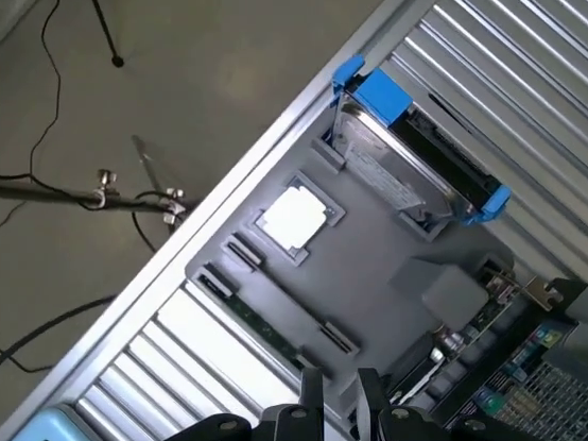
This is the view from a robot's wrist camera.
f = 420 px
**quick check: the grey holder tray seen at 392,239 or point 461,154 closer to cam?**
Point 461,154

**how about the ram seen at 270,325, is it farther than 30 centimeters from the camera
Return a boolean.**
True

**Does point 185,396 sit beyond the 20 centimeters mark from the camera? Return a boolean.**
True

